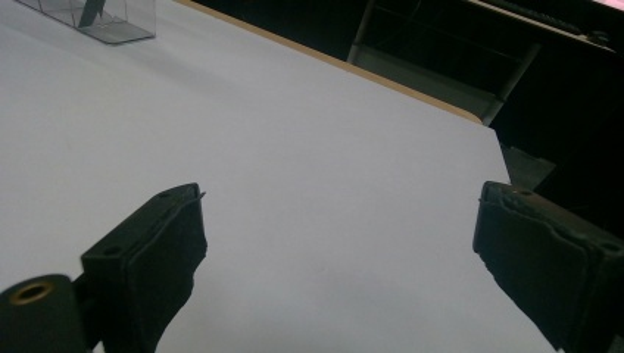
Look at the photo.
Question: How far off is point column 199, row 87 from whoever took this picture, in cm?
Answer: Roughly 28.1cm.

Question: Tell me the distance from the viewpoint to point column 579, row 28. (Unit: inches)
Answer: Roughly 50.8in.

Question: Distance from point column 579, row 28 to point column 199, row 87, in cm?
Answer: Roughly 164.7cm.

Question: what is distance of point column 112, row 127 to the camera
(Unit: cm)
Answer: Roughly 21.0cm.

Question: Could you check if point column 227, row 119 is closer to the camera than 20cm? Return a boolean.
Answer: False

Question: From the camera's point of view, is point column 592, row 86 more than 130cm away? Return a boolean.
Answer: True

